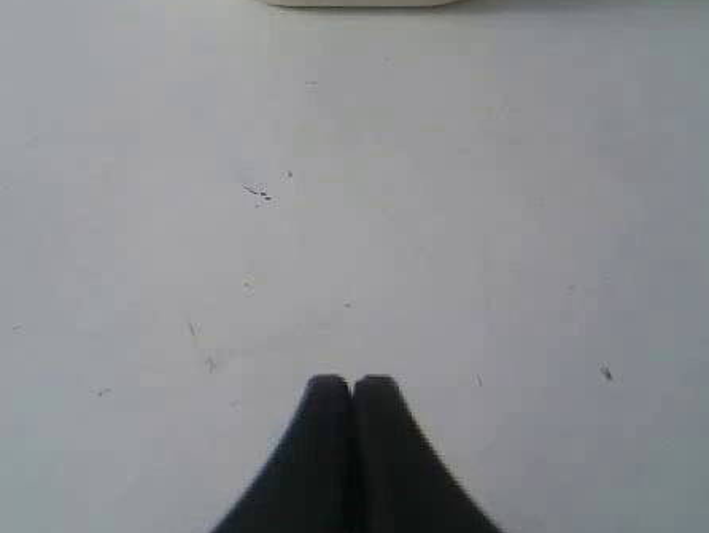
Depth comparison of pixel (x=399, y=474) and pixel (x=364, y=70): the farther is pixel (x=364, y=70).
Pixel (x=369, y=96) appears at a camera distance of 36.0 centimeters.
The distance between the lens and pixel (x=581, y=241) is 29.8 centimeters.
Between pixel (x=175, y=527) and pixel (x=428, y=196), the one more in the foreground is pixel (x=175, y=527).
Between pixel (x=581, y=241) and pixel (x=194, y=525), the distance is 17.0 centimeters.
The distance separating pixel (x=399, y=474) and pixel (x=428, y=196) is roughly 23.5 centimeters.
